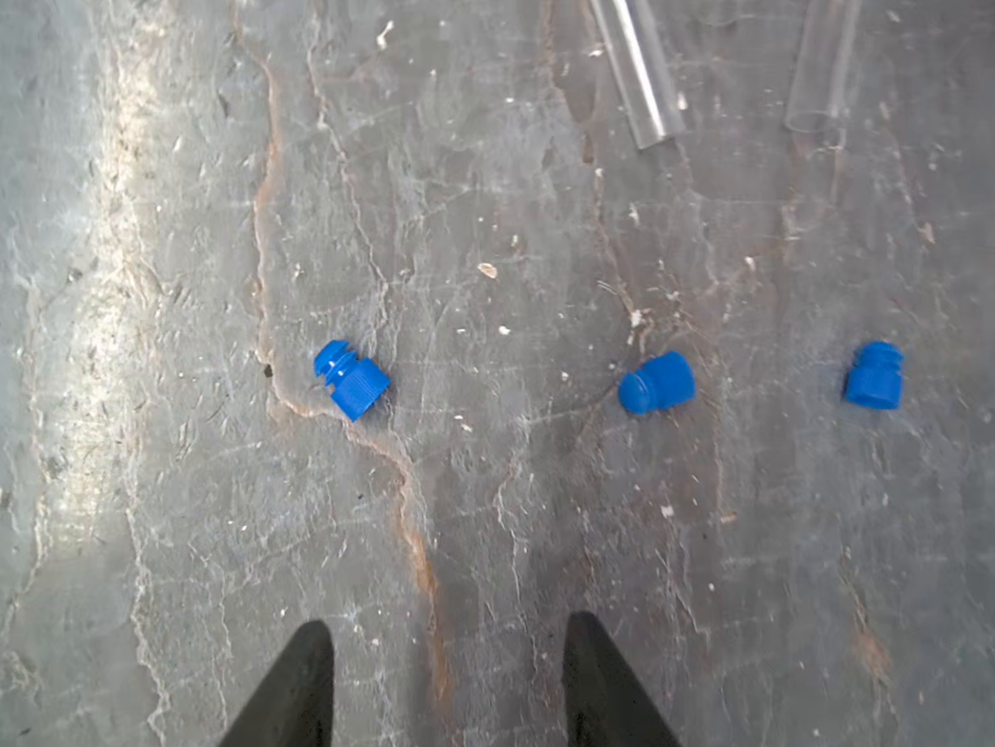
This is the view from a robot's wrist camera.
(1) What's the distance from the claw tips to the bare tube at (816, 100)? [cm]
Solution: About 21.9 cm from the bare tube at (816, 100).
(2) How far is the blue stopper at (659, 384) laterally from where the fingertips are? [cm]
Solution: My estimate is 6.9 cm right.
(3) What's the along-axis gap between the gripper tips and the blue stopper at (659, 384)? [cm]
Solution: 9.0 cm or so.
